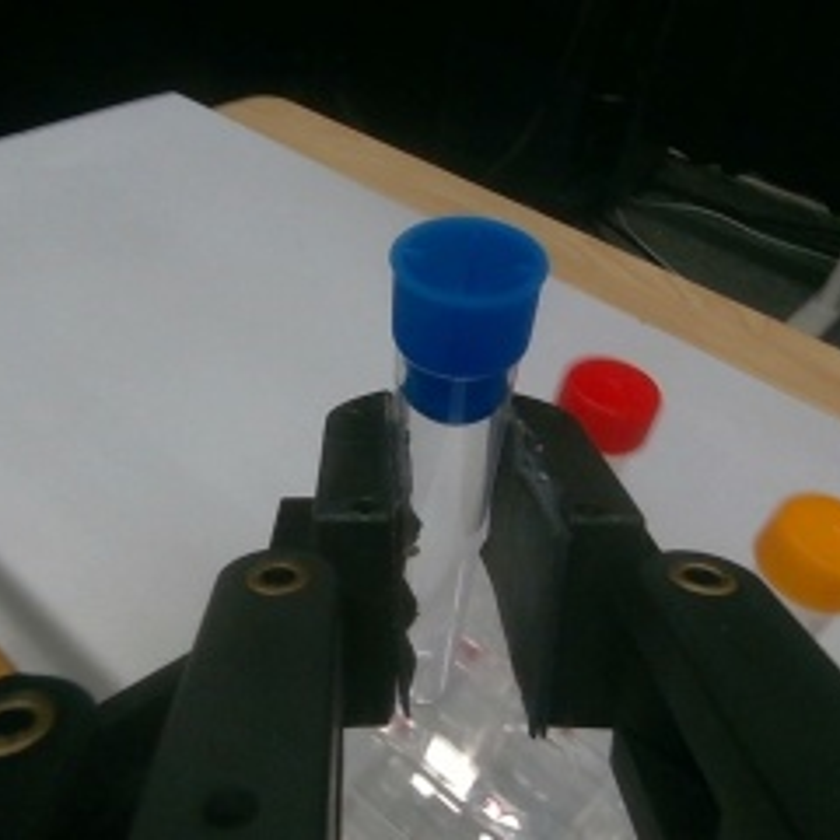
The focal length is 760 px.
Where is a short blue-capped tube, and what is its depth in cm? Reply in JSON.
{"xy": [467, 260], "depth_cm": 6.5}
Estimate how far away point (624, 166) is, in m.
1.672
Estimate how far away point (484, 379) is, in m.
0.069
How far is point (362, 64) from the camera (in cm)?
158.7
